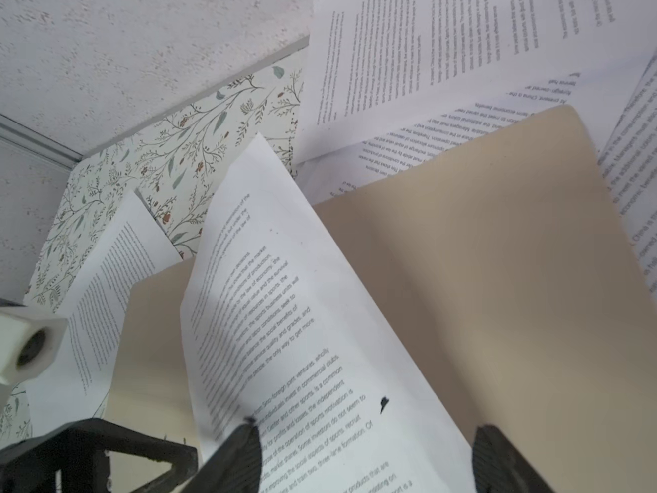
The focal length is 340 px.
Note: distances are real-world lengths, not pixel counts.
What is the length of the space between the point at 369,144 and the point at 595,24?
0.175 metres

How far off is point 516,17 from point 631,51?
8.6 cm

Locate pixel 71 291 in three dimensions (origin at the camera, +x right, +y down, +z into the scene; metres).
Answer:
(-0.374, 0.064, 0.542)

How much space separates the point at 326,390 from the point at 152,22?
50.1 centimetres

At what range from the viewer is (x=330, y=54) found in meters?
0.363

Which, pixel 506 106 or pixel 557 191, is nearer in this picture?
pixel 557 191

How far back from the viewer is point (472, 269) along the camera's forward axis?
20.5cm

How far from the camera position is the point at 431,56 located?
0.280m

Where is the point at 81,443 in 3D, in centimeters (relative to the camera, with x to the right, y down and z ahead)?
(-15.4, 11.7, 22.9)

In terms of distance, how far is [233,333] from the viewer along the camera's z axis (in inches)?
9.46

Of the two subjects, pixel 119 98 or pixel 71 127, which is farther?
pixel 71 127

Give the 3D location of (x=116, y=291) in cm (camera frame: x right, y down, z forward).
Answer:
(-27.1, 5.5, 47.0)

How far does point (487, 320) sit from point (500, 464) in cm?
13.3

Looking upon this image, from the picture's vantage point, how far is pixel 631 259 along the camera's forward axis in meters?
0.157

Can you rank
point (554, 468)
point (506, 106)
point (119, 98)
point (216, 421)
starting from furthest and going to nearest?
1. point (119, 98)
2. point (216, 421)
3. point (506, 106)
4. point (554, 468)

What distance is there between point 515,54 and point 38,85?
2.378 feet

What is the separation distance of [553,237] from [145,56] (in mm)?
576

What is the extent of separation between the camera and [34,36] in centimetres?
52.1

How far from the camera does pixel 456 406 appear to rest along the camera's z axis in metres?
0.187

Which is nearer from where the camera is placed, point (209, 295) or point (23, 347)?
point (23, 347)

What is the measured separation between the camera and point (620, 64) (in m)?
0.189

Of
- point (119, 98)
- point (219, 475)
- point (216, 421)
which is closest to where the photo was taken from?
point (219, 475)

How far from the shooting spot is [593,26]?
0.206 meters
